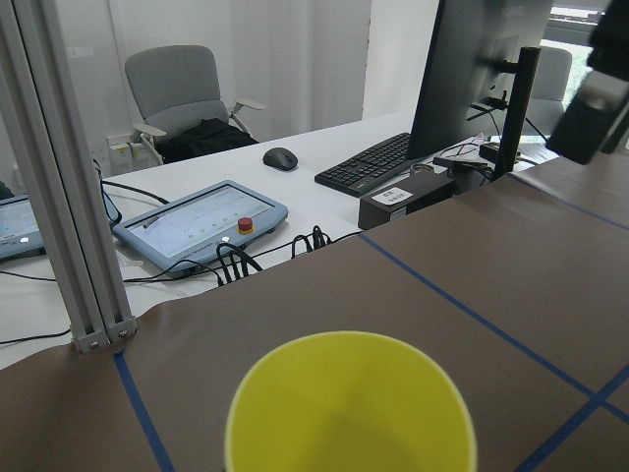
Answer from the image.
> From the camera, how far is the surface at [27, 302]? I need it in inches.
30.0 in
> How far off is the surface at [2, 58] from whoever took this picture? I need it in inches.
14.2 in
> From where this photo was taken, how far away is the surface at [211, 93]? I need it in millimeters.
2153 mm
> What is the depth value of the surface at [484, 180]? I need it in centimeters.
104.4 cm
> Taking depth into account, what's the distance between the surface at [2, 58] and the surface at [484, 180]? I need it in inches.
36.8 in
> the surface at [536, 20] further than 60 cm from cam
Yes
